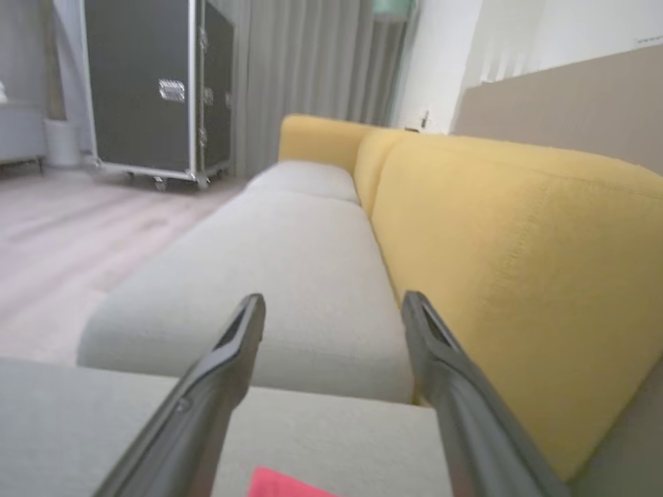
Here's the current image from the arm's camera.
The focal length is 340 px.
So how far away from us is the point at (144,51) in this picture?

219.7 centimetres.

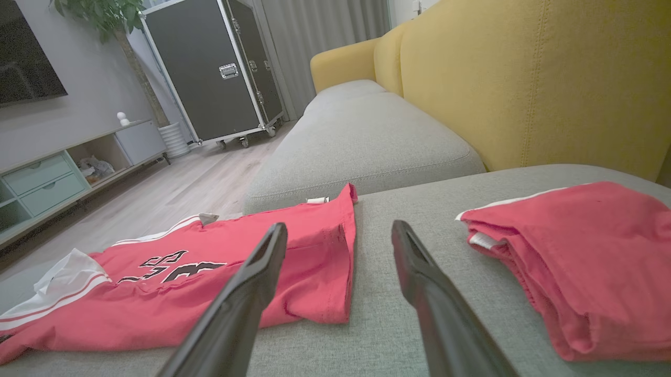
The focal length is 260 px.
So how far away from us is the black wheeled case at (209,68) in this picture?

225.9 centimetres.

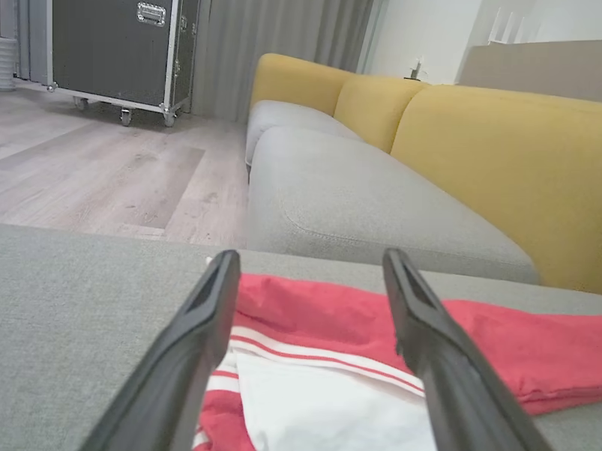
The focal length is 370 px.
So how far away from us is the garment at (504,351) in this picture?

29.1 centimetres.

